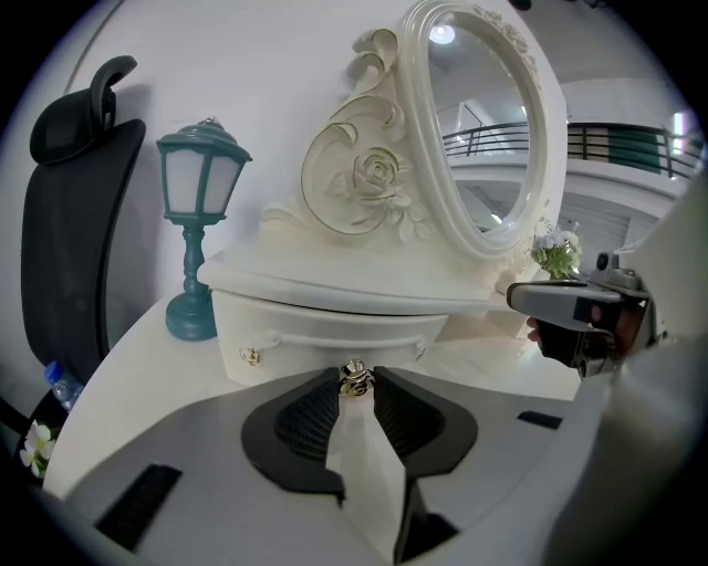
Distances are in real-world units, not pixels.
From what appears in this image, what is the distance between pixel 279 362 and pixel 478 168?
3624 millimetres

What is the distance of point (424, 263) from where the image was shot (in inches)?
10.45

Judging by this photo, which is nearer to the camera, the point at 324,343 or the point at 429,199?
the point at 324,343

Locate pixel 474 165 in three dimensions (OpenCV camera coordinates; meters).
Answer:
(2.116, -2.048, 2.185)

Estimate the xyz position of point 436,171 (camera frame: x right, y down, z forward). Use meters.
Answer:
(0.114, -0.152, 0.191)

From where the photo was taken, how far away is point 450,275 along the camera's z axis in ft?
0.968

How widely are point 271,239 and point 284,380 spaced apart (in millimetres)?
158

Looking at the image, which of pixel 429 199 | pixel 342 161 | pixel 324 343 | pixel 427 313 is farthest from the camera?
pixel 429 199

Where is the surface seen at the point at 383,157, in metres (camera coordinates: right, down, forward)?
(0.035, -0.145, 0.167)

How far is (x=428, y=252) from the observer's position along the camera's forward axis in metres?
0.260

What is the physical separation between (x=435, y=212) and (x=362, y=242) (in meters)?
0.125

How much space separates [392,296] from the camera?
0.100 meters

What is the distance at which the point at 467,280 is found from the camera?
31.2 cm

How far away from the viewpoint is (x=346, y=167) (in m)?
0.167

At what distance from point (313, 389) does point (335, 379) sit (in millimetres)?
22

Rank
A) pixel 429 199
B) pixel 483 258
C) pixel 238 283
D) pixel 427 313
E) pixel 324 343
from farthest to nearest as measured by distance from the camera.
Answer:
1. pixel 483 258
2. pixel 429 199
3. pixel 427 313
4. pixel 324 343
5. pixel 238 283

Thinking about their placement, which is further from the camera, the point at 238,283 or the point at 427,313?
the point at 427,313

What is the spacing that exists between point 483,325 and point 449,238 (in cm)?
22.5

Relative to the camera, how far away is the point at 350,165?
16.7 centimetres

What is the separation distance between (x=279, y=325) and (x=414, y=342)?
94 mm

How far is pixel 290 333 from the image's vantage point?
9.3 centimetres

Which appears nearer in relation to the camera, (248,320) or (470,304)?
(248,320)

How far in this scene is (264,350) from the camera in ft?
0.309
